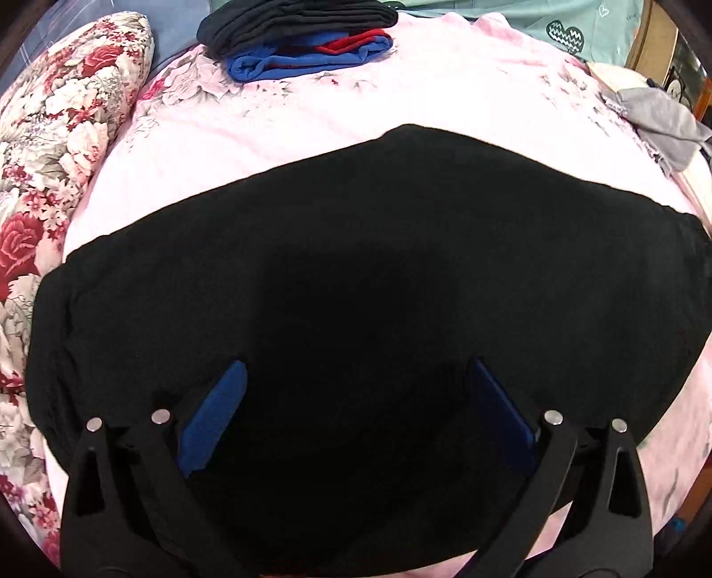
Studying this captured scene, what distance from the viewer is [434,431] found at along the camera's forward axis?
10.3cm

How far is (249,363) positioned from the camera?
112 millimetres

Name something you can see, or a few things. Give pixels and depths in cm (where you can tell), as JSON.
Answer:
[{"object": "pink bedsheet", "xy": [401, 102], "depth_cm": 20.5}, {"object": "floral pillow", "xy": [57, 156]}]

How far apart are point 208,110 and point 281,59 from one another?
94 mm

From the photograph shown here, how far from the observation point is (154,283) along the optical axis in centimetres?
12.1

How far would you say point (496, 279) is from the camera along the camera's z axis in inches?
5.06

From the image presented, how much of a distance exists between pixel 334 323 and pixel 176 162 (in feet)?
0.648

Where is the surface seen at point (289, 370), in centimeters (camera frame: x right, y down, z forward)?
(-2.9, 3.7, 11.2)

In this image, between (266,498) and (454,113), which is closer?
(266,498)

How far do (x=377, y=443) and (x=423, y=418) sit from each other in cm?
2.2

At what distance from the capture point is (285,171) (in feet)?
0.474

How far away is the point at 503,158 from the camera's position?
0.156 metres

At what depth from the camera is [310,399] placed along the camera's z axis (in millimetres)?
108

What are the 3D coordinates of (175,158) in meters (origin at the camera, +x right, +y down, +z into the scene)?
(-0.156, -0.109, 0.183)

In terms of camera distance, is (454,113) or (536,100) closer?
(454,113)

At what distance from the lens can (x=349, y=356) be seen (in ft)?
0.377

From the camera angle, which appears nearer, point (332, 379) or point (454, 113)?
point (332, 379)
